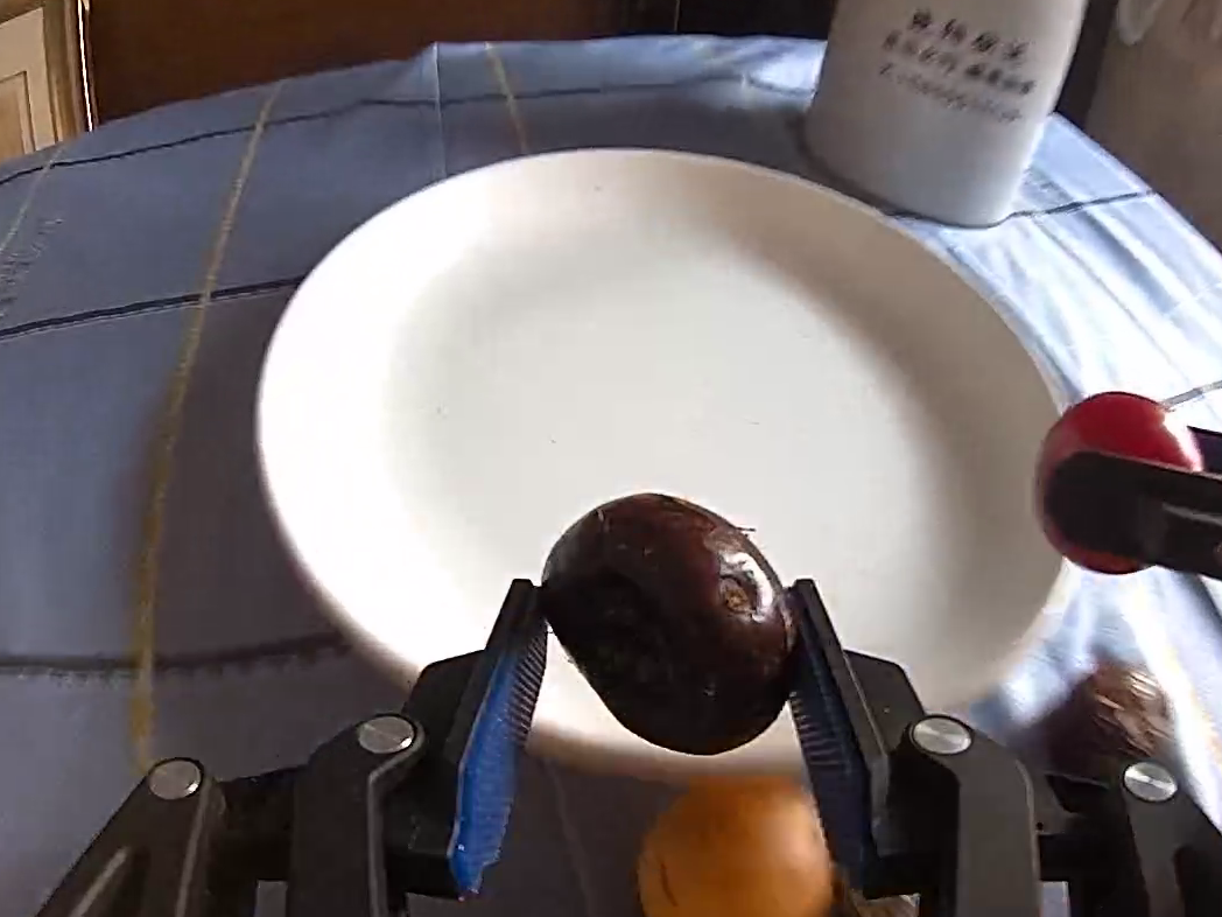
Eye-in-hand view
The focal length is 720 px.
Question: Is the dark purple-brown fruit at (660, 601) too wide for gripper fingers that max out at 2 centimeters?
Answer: yes

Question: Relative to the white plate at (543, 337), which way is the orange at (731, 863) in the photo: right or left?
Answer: right

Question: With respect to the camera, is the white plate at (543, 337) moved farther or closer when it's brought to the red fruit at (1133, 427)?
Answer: closer

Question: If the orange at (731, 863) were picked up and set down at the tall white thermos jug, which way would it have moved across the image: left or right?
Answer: right

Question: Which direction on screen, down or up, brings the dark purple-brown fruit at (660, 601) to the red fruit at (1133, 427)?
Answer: up

